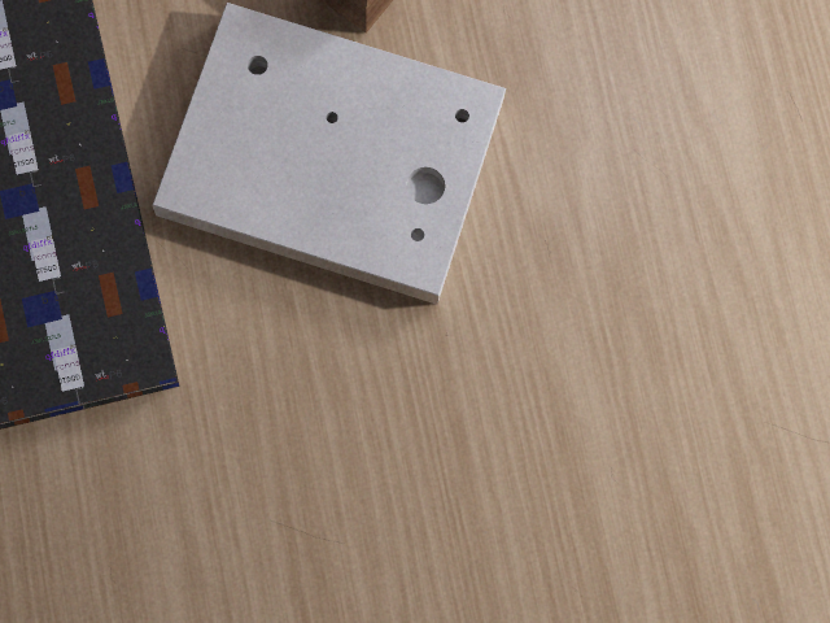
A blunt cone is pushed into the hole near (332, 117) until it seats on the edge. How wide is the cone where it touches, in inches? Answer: 0.2
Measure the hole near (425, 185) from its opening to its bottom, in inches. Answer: 0.4
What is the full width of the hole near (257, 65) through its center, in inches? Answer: 0.4
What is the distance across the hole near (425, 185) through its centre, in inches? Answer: 0.7
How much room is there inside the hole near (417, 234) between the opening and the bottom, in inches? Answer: 0.2
